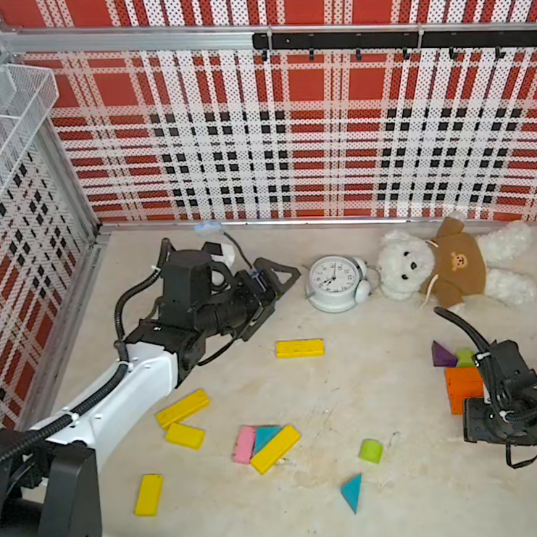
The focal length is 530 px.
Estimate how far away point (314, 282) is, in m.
1.071
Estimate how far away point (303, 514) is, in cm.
83.2
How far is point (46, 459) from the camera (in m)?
0.466
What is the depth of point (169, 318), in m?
0.684
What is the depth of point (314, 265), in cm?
108.8
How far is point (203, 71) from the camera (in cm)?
98.4
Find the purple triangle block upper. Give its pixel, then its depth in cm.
(440, 358), 99.7 cm
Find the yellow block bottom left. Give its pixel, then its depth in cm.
(150, 488), 85.0 cm
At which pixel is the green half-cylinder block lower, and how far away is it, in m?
(372, 451), 0.895 m
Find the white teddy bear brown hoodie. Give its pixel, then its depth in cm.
(459, 261), 106.3 cm
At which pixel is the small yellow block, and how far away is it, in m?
(183, 436), 0.907 m
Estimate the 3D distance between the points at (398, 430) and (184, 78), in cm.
75.1
